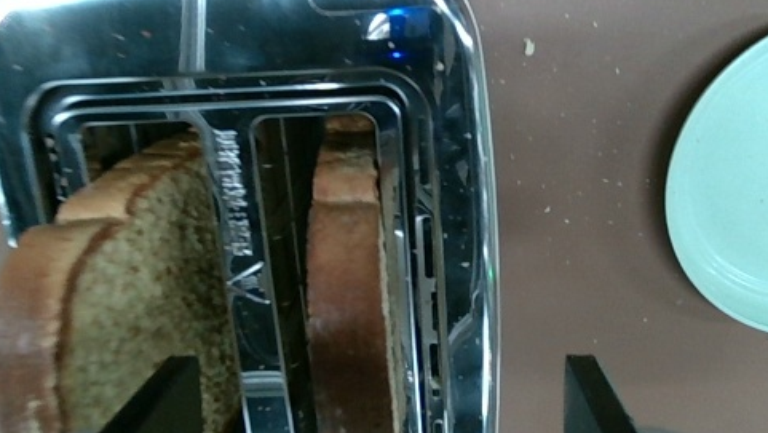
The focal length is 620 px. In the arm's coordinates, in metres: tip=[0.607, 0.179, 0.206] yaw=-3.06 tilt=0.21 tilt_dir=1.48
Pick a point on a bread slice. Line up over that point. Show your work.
Bread slice: pixel (345, 321)
Spot straight below the gripper: (384, 368)
Gap right in the picture: about -0.007 m
Gap up in the picture: about 0.021 m
Picture right, in the arm's axes = (cos(yaw), sin(yaw)) = (cos(-3.06), sin(-3.06)) = (-0.997, -0.082)
Picture up, in the arm's axes = (-sin(yaw), cos(yaw)) = (0.082, -0.997)
Move = gap right * picture right + gap up * picture up = -0.007 * (-0.997, -0.082) + 0.021 * (0.082, -0.997) = (0.009, -0.020) m
Goal = tip + move = (0.607, 0.179) + (0.009, -0.020) = (0.616, 0.159) m
Distance to move = sqrt(0.009^2 + (-0.020)^2) = 0.022 m
Lined up before the move (within 0.02 m)? 0.022 >= 0.02, so no
